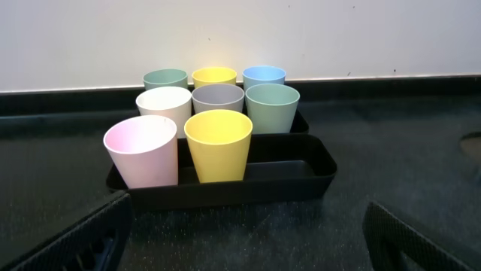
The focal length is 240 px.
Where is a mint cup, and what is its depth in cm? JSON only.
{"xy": [271, 98], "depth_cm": 37.5}
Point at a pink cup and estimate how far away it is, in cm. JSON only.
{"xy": [140, 138], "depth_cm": 28.8}
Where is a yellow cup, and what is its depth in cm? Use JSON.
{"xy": [218, 129], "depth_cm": 30.2}
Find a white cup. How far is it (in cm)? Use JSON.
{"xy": [166, 101], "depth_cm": 37.2}
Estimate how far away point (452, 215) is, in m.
0.274
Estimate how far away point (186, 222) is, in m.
0.268
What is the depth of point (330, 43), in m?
0.462
